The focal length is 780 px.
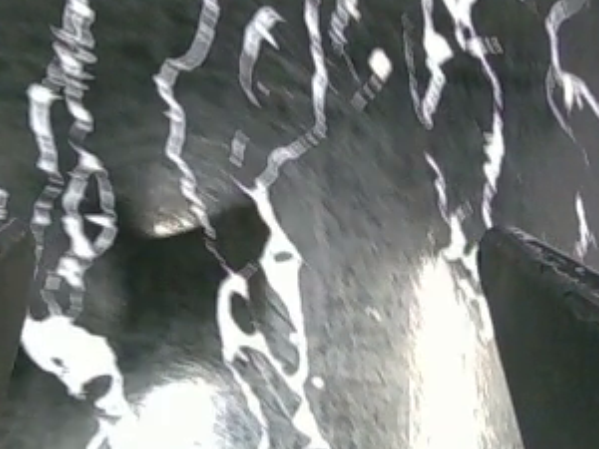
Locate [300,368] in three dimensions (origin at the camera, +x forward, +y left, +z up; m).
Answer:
(0.227, 0.000, -0.040)

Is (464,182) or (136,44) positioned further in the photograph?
(464,182)

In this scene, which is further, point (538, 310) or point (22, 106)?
point (22, 106)

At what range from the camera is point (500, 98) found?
25.1 cm

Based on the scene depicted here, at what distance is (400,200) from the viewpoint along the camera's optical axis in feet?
0.780

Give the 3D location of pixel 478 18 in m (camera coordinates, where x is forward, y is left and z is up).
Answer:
(0.247, -0.057, 0.066)

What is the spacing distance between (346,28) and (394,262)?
0.072m

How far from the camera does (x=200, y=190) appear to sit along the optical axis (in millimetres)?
215

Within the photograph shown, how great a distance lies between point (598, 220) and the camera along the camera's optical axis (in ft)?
0.870

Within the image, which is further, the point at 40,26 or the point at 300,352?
the point at 300,352

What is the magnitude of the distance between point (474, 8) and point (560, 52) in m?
0.036

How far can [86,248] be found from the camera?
0.204m

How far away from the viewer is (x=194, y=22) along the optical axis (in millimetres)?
213

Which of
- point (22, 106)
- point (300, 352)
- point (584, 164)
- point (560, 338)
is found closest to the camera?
point (560, 338)

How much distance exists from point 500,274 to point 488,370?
120mm

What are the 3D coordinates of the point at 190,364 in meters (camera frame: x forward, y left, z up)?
(0.216, 0.030, -0.038)

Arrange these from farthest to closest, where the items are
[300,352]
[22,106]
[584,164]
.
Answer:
[584,164]
[300,352]
[22,106]

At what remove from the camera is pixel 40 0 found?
19.8 centimetres

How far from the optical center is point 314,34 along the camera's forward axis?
0.226m

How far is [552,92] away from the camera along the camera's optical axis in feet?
0.846

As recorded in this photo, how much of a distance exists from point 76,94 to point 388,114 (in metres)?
0.092

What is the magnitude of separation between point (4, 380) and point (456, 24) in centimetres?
17.3

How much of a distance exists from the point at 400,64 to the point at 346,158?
3.5 cm
